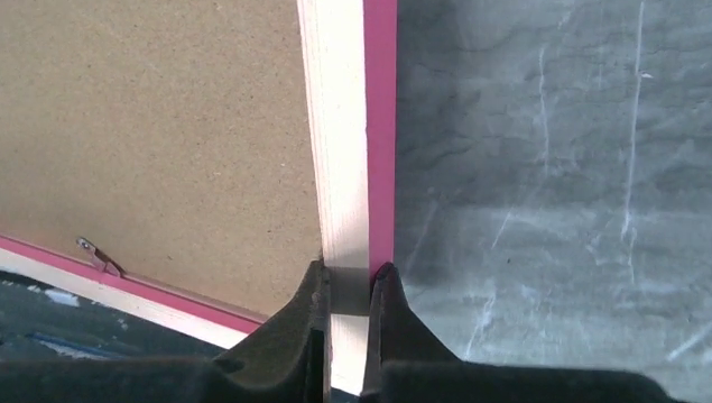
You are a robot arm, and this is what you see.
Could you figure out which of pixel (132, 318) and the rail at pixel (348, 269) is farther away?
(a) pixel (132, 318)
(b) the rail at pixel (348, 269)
a
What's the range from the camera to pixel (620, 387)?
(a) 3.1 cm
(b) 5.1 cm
a
